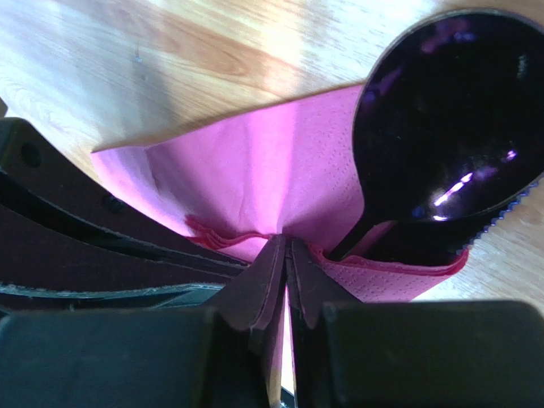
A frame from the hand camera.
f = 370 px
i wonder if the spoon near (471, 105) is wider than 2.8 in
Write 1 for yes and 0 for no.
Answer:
0
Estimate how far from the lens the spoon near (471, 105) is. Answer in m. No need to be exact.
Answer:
I'd say 0.07 m.
